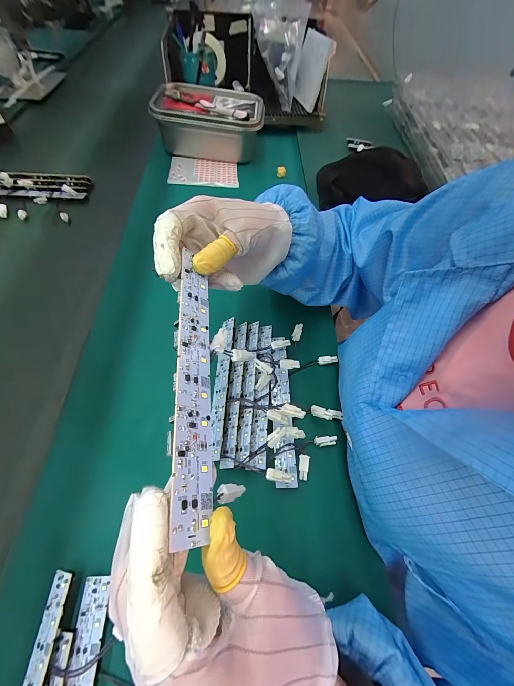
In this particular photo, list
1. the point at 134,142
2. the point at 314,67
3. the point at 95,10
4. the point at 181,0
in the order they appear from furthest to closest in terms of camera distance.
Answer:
the point at 181,0, the point at 95,10, the point at 134,142, the point at 314,67

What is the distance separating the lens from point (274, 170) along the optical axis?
0.709 meters

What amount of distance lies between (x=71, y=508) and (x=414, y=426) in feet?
1.118

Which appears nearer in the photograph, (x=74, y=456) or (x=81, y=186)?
(x=74, y=456)

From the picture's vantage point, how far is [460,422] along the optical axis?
15.8cm

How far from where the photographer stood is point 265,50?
2.204ft

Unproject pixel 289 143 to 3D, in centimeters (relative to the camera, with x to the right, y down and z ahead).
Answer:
(8.9, -54.6, 73.6)

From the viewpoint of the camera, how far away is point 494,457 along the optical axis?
0.141 m

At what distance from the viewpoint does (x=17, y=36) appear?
0.679m

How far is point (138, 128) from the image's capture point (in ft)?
2.739

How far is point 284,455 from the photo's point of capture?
312mm

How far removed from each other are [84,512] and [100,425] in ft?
0.294

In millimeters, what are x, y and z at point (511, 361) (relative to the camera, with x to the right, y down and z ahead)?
(148, 10, 156)

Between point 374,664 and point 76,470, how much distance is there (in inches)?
12.36

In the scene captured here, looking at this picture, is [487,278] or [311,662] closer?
[311,662]

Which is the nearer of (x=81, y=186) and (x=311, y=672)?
(x=311, y=672)

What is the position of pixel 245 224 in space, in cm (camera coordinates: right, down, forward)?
(-1.0, -9.7, 22.1)

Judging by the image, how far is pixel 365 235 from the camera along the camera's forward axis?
0.365m

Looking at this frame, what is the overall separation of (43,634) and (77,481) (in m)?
0.118

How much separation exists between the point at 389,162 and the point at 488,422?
1.850 ft

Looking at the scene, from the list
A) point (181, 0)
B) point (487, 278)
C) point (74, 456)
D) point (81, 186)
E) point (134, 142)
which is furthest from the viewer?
point (181, 0)

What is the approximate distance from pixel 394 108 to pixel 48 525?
1191mm

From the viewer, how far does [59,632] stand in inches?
8.75
